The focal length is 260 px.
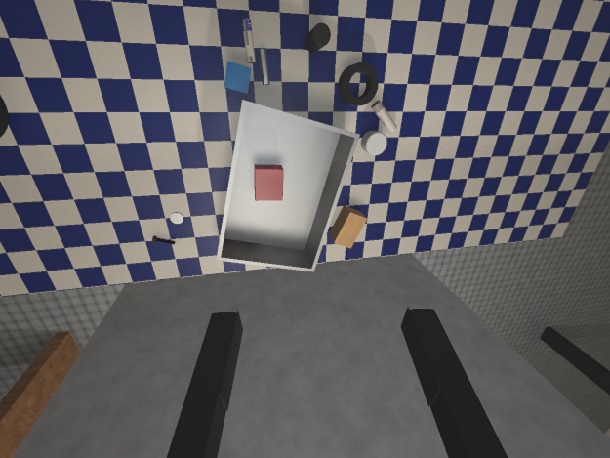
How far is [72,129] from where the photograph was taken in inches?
13.14

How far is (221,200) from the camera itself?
0.411 meters

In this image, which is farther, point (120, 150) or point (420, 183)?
point (420, 183)

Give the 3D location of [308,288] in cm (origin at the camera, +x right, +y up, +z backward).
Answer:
(1.5, -22.5, -98.8)

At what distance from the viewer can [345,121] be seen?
39.7 centimetres

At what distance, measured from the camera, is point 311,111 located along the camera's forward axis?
381 mm

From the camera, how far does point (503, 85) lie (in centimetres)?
42.1

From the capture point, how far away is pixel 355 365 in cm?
70.1

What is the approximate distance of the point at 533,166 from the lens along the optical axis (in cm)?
50.1

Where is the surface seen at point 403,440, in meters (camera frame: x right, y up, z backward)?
(0.205, -0.441, -0.547)

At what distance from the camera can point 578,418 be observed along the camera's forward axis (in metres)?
0.589

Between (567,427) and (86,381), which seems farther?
(86,381)

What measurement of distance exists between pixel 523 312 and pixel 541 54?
7.536 feet

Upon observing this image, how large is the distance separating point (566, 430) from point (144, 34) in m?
1.035

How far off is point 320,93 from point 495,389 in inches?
30.96

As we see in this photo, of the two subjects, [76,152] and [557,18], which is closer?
[76,152]

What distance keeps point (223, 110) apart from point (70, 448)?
0.727 meters
